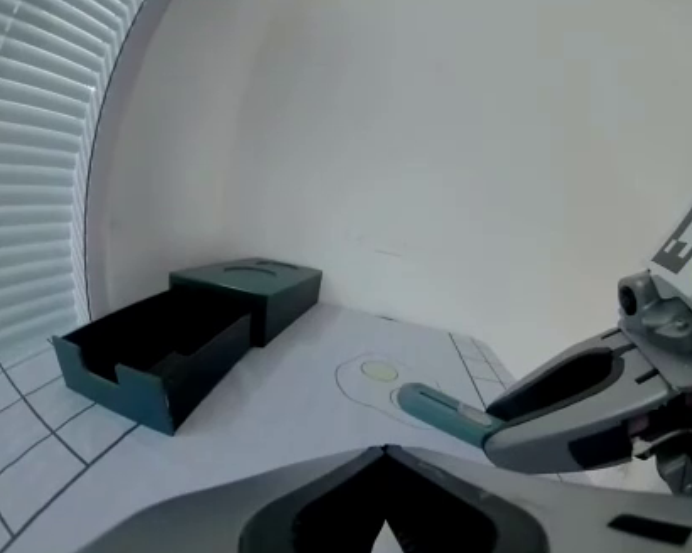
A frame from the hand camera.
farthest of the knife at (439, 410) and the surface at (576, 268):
the surface at (576, 268)
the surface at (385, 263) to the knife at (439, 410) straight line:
37.5 cm
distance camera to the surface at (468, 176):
44.9 cm
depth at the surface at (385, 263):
49.3 cm
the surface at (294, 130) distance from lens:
49.6 cm
